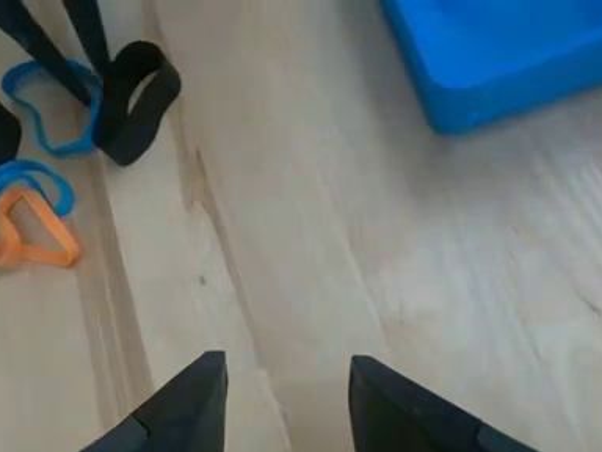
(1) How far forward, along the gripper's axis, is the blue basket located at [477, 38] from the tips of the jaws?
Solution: Around 13.3 cm to go.
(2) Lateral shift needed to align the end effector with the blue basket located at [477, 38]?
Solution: 8.5 cm right to line up with the blue basket located at [477, 38].
